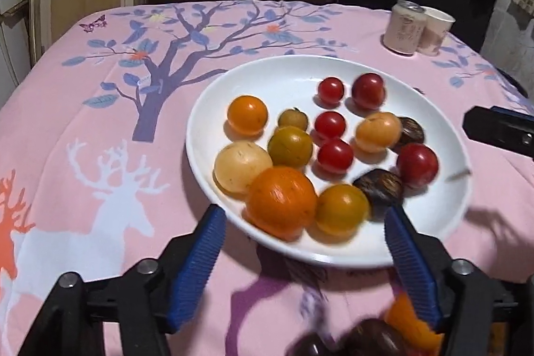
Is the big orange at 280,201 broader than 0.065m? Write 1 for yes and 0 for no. 0
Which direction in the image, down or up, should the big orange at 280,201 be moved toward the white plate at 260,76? up
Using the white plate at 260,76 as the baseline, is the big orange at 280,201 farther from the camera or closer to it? closer
